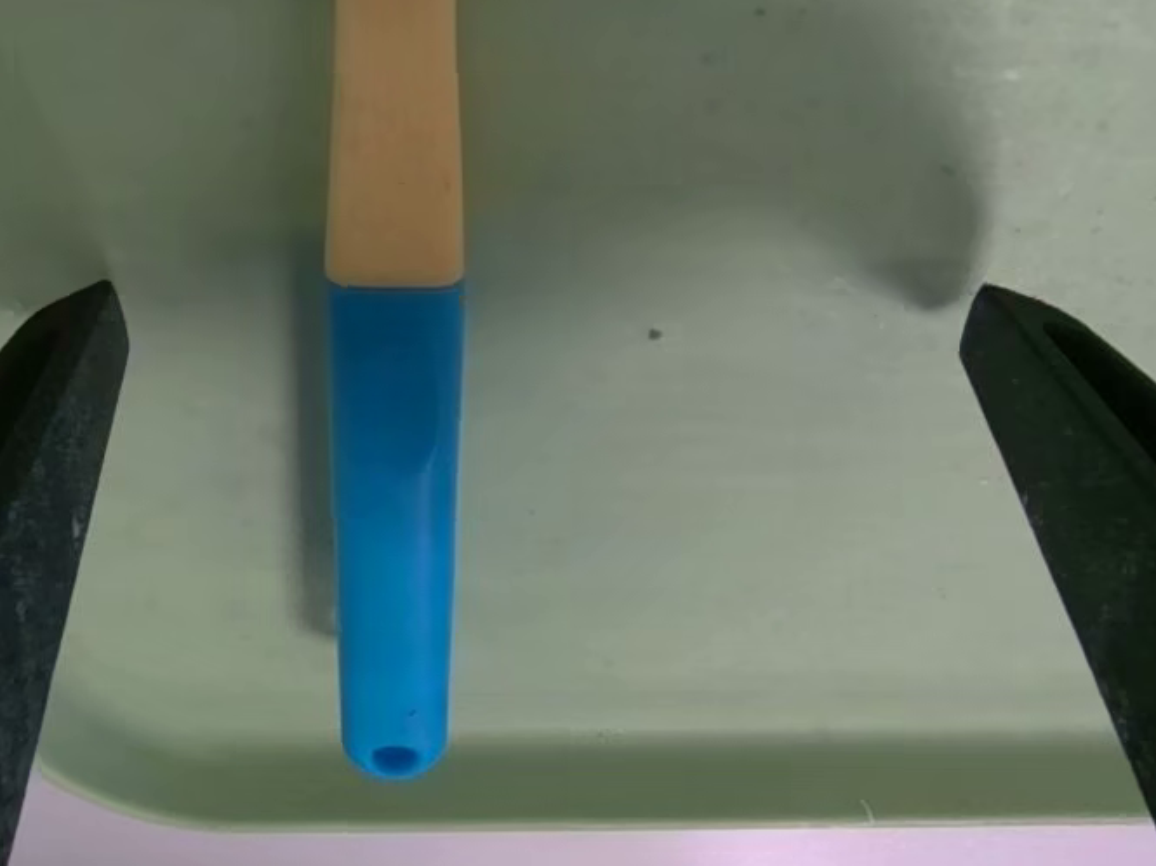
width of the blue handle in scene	0.014 metres
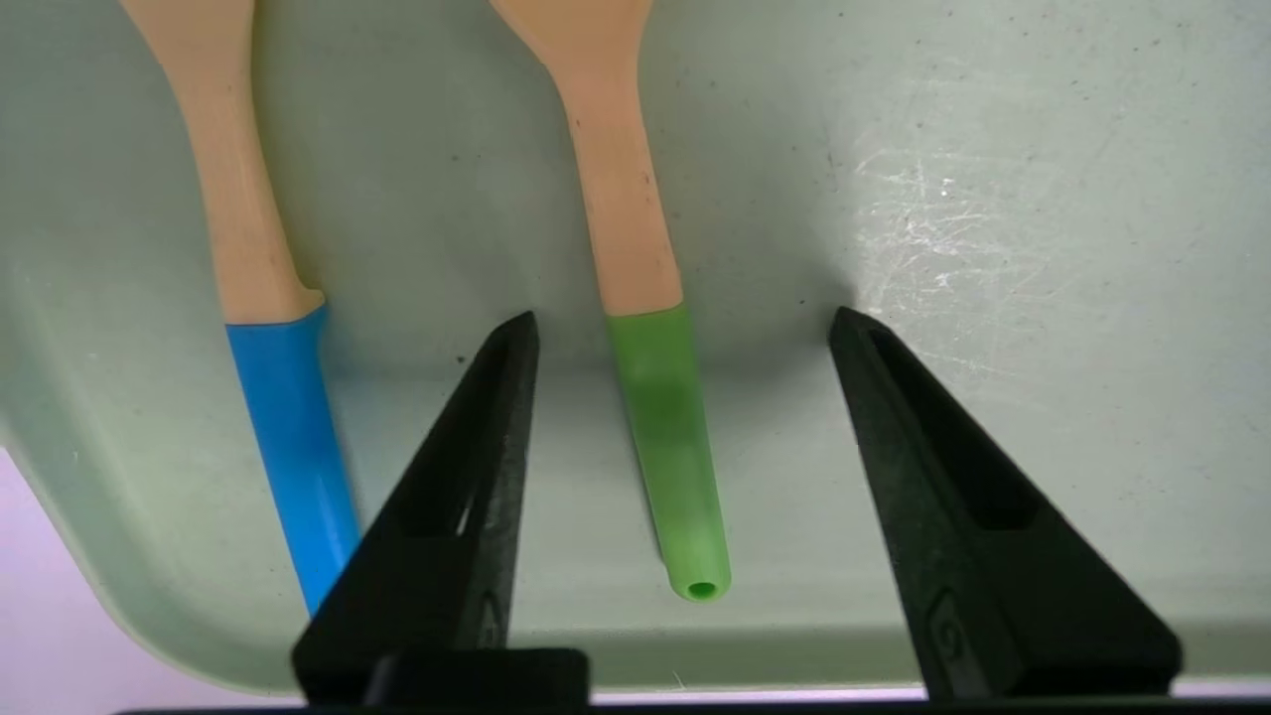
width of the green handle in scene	0.014 metres
